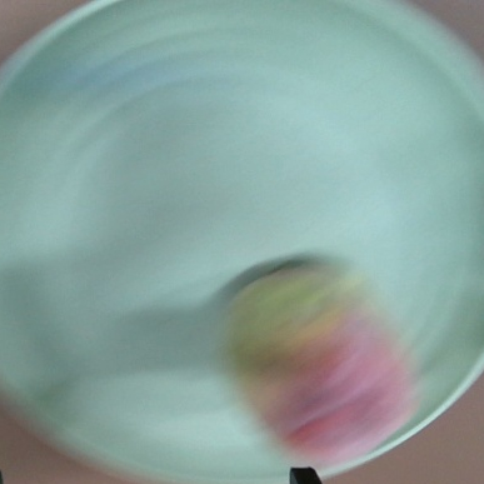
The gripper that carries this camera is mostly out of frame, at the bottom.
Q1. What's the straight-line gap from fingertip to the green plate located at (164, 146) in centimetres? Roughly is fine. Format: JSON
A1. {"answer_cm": 12}

